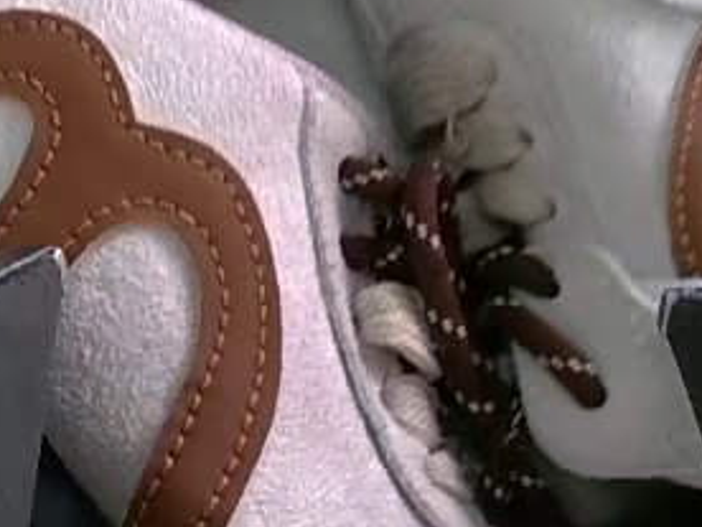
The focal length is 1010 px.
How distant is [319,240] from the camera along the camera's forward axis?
125mm

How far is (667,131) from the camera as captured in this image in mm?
129

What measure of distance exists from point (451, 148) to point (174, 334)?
5.3 centimetres

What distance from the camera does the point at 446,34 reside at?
0.483ft

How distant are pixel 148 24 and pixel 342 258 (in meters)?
0.038

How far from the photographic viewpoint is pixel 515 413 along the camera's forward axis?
137mm

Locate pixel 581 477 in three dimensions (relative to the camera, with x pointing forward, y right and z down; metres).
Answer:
(0.145, 0.033, 0.030)

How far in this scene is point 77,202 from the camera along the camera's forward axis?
0.382ft

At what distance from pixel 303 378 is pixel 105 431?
0.076 ft

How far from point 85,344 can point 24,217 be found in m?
0.017

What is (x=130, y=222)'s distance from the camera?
0.381 ft

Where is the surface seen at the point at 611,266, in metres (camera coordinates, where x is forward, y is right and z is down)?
(0.135, 0.034, 0.000)

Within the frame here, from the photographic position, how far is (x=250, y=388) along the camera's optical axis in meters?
0.113

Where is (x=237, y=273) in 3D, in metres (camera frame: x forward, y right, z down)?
(0.117, -0.013, 0.001)

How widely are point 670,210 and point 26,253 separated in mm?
80

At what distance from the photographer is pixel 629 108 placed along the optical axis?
0.427ft

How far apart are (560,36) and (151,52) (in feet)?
0.176

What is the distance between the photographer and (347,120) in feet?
0.455
